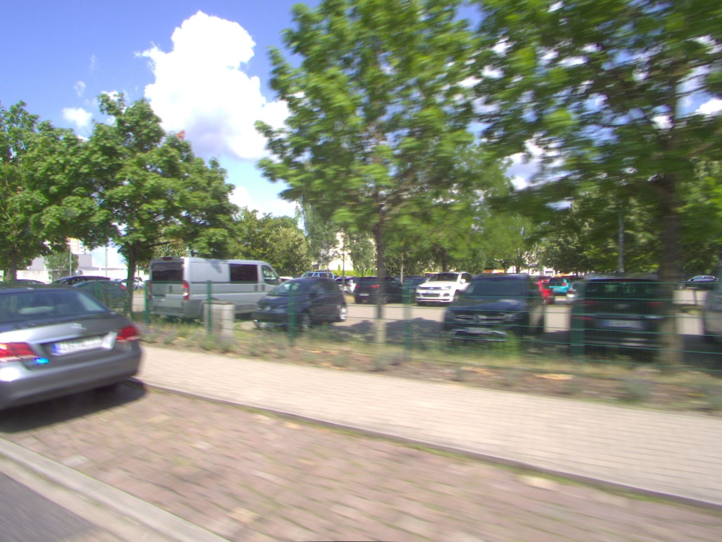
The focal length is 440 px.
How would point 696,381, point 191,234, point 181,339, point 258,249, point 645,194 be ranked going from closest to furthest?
point 696,381
point 645,194
point 181,339
point 191,234
point 258,249

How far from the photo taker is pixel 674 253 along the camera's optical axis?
23.5 feet

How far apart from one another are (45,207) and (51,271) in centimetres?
5221

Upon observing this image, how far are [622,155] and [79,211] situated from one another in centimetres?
1271

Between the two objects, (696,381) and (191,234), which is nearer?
(696,381)

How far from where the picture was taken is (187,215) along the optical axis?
54.0 feet

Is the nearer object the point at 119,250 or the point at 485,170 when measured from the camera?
the point at 485,170

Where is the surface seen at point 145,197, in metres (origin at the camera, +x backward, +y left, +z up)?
(-13.78, 6.81, 2.22)

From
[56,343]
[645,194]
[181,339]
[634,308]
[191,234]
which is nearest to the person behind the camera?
[56,343]

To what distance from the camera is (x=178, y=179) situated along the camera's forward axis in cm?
1354

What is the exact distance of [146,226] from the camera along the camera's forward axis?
42.9ft

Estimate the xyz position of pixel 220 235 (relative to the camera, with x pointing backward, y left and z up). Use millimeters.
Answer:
(-13980, 4472, 1068)

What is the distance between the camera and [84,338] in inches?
191

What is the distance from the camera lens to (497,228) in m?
22.1

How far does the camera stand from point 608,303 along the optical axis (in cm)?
584

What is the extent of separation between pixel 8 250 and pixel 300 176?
1741cm

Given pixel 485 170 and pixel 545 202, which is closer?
pixel 485 170

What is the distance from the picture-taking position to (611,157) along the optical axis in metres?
6.43

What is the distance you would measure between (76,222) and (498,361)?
12.5 m

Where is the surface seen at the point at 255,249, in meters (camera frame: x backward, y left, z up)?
(-34.29, 8.24, 1.63)

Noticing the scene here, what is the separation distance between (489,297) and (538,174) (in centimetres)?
430

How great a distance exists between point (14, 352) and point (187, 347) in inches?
169

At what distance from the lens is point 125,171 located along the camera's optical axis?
493 inches
